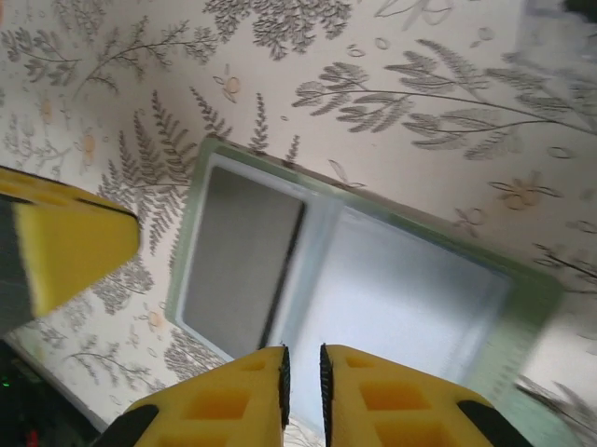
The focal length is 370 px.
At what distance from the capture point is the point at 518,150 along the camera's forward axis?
115mm

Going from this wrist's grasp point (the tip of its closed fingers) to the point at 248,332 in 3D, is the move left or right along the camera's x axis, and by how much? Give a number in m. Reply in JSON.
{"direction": "left", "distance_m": 0.026}

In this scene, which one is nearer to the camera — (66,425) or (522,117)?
(522,117)

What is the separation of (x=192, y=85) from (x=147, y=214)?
3.11 inches

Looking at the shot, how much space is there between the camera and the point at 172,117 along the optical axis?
7.63 inches

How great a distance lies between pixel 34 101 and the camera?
0.27m

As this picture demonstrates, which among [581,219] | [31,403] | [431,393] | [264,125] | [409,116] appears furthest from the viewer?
[31,403]

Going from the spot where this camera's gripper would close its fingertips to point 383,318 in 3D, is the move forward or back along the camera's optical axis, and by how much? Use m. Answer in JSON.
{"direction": "forward", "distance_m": 0.044}

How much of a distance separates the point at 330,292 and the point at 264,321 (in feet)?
0.12

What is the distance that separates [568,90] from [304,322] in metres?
0.12

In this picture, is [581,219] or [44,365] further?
[44,365]

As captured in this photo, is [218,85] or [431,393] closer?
[431,393]

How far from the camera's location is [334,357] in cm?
8.1

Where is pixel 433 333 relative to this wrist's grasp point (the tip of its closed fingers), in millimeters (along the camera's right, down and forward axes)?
(46, 4, 35)

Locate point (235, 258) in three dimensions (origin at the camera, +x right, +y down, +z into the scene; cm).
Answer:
(-3.1, 1.6, 17.1)

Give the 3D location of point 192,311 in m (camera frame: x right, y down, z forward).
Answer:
(-0.058, 0.047, 0.192)

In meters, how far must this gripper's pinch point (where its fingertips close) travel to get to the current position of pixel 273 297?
0.07

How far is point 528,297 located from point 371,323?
0.176ft

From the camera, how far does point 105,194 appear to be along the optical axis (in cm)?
23.2

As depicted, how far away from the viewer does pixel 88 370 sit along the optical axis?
267 millimetres

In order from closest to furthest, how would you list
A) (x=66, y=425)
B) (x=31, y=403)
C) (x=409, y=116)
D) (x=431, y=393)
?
1. (x=431, y=393)
2. (x=409, y=116)
3. (x=66, y=425)
4. (x=31, y=403)

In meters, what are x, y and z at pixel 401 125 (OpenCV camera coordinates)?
(0.037, -0.036, 0.133)

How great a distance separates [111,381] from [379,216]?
229 mm

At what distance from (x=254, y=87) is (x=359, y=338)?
0.12 metres

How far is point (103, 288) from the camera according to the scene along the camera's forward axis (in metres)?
0.24

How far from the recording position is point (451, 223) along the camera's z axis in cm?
12.8

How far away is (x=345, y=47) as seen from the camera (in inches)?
5.54
